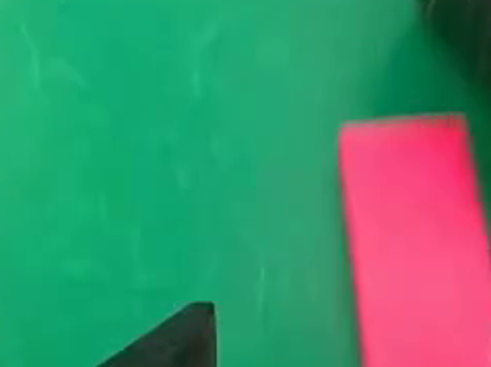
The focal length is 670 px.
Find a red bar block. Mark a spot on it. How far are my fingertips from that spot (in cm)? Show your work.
Where the fingertips would meet: at (357, 326), depth ≈ 10.9 cm
Red bar block: at (419, 242), depth ≈ 14.9 cm
Ahead = object depth - fingertip depth = 14.9 - 10.9 = 4.0 cm
Right of the fingertips ≈ 1.8 cm
Down from the fingertips ≈ -1.2 cm
Total distance = √(ahead² + right² + down²) = √(4.0² + 1.8² + (-1.2)²) = 4.5 cm
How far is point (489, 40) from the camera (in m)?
0.142
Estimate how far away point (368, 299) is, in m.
0.146
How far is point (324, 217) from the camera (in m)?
0.165
